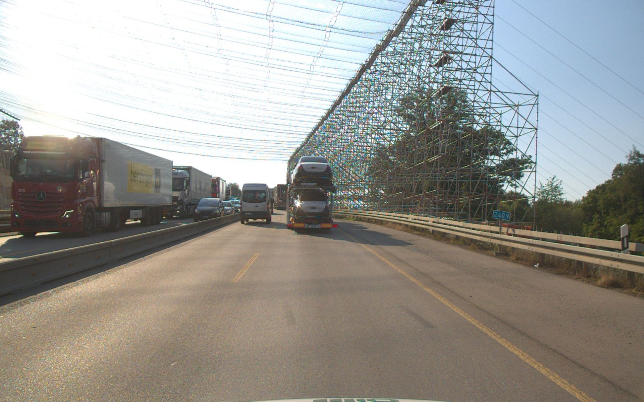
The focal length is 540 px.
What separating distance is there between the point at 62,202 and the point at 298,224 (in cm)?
1061

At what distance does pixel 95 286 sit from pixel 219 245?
30.5 ft

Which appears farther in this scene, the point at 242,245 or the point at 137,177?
the point at 137,177

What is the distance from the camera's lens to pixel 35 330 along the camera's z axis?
21.5ft

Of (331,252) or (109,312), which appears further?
(331,252)

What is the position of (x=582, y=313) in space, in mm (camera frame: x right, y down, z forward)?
(3769, 1637, 8014)

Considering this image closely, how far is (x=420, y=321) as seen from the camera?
7402 mm

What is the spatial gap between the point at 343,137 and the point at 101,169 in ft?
172

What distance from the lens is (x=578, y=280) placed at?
38.3 ft

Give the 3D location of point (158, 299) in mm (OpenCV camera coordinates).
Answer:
(-2671, 1537, 8556)

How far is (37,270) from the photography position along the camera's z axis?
9713mm

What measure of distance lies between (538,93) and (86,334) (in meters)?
31.8

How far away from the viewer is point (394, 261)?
49.2 ft

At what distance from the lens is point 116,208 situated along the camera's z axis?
25.0m

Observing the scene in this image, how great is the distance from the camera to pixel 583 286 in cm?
1075

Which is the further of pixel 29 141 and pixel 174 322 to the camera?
pixel 29 141

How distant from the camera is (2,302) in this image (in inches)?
322

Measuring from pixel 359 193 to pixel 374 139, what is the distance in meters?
10.2

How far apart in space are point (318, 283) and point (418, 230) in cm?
2056

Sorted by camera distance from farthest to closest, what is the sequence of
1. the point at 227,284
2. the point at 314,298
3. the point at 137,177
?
the point at 137,177
the point at 227,284
the point at 314,298

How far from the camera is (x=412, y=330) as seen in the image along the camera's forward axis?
6746mm

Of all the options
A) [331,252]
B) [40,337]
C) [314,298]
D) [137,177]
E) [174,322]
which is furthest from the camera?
[137,177]

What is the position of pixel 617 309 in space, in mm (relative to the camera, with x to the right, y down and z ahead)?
(4496, 1650, 8381)
